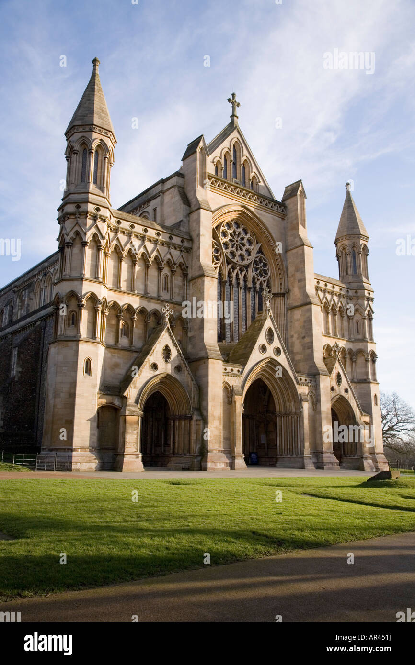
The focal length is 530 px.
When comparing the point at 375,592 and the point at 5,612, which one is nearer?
the point at 5,612

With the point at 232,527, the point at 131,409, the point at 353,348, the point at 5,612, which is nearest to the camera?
the point at 5,612

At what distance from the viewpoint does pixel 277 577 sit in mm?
6543

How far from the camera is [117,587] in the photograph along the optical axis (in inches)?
233

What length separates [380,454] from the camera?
39.0m

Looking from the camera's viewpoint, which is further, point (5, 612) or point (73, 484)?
point (73, 484)

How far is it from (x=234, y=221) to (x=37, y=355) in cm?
1634

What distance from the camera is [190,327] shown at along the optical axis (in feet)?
105

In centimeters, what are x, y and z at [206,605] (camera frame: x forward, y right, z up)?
(543, -1, -281)

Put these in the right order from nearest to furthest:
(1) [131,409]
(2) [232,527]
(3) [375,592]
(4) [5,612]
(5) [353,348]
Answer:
(4) [5,612]
(3) [375,592]
(2) [232,527]
(1) [131,409]
(5) [353,348]

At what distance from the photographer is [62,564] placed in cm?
661

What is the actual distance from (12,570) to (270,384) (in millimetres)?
28485

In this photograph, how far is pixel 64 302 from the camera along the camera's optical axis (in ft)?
87.9

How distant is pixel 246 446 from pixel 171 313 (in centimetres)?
1134

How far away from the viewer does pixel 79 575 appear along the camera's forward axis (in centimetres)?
619

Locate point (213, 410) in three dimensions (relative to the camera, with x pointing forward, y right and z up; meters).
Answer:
(29.27, 0.33, -4.34)

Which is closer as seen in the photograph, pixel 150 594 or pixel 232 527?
pixel 150 594

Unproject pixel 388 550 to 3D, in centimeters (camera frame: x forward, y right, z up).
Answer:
(839, 288, -346)

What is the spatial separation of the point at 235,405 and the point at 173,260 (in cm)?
969

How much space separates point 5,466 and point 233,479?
9397 millimetres

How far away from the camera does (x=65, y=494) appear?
13172 millimetres

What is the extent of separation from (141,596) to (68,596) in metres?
0.76

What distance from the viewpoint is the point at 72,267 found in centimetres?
2747
